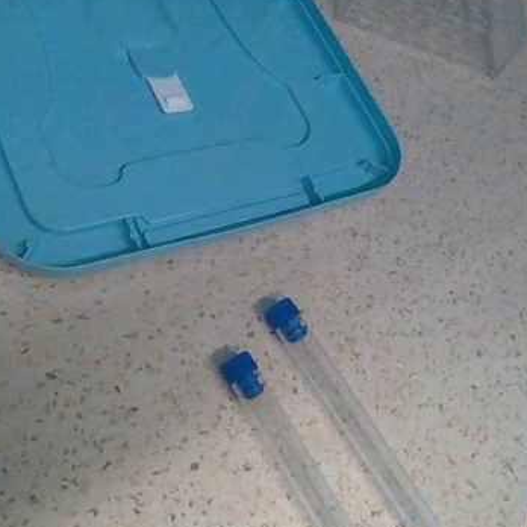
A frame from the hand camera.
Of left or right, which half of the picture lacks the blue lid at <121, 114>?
Right.
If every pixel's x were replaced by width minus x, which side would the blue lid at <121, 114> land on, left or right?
Right.
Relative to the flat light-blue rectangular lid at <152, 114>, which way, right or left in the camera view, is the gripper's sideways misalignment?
Right.
